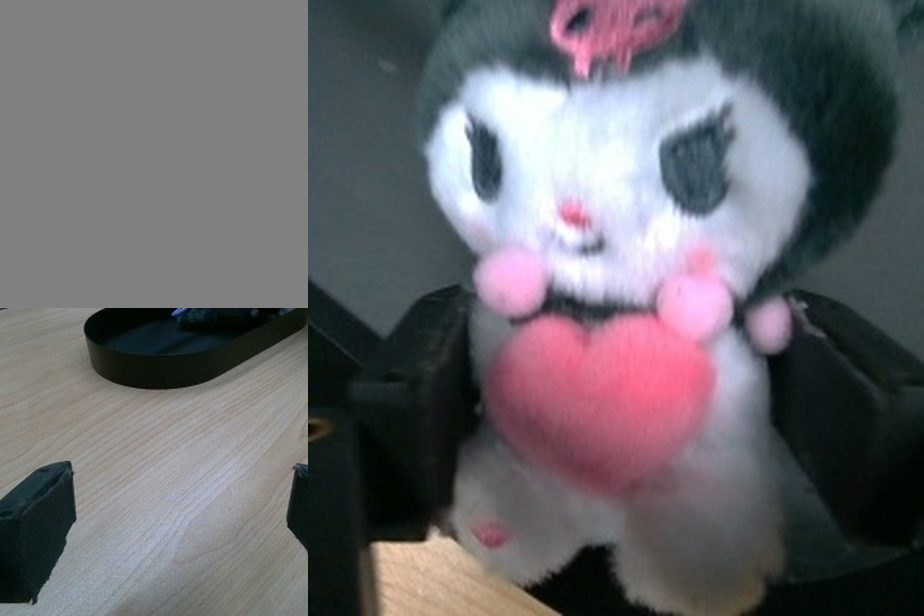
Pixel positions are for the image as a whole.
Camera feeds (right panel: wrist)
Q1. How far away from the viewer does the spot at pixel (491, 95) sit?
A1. roughly 6.9 centimetres

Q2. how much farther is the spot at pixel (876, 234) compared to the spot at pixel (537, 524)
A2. roughly 4.8 centimetres

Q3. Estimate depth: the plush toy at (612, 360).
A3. roughly 6.9 centimetres

